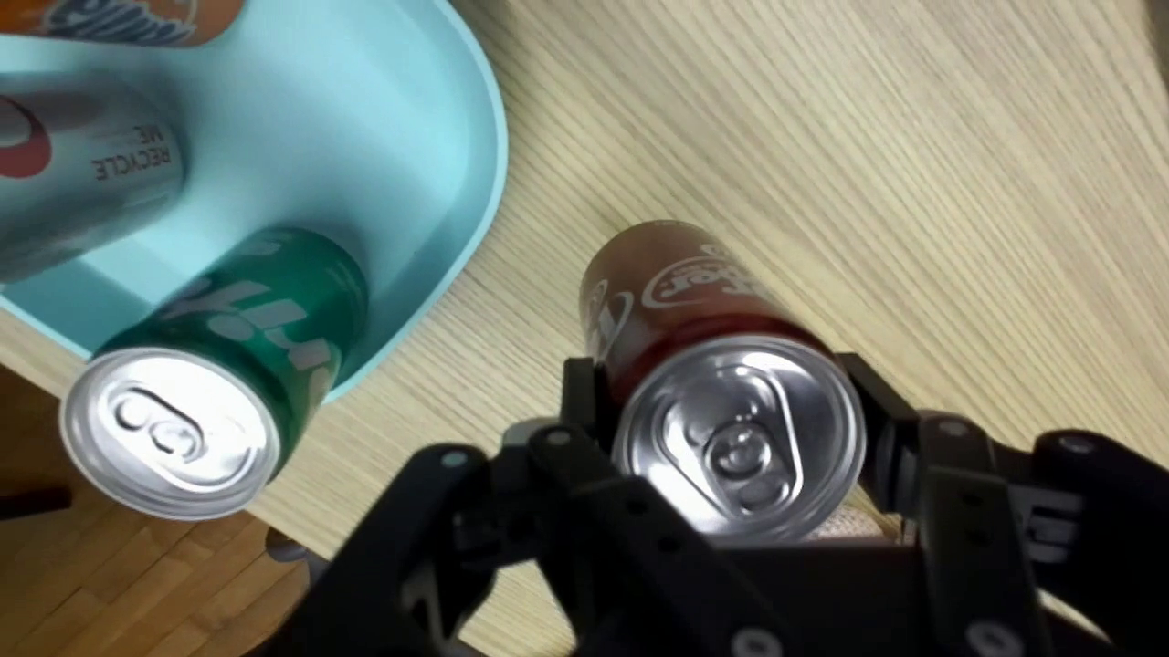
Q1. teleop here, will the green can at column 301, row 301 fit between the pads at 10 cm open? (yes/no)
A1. Yes.

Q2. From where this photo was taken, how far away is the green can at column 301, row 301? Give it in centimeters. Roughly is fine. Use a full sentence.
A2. In camera coordinates, the green can at column 301, row 301 has a depth of 22 cm.

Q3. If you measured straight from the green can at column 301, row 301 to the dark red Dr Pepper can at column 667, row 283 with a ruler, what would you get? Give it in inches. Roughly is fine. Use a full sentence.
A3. Taking depth into account, the green can at column 301, row 301 and the dark red Dr Pepper can at column 667, row 283 are 5 in apart.

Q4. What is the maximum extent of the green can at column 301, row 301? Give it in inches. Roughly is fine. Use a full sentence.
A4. Tip to tip, the green can at column 301, row 301 measures about 5 in.

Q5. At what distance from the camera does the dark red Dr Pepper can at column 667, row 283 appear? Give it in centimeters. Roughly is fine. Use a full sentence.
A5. The dark red Dr Pepper can at column 667, row 283 is at a depth of 17 cm.

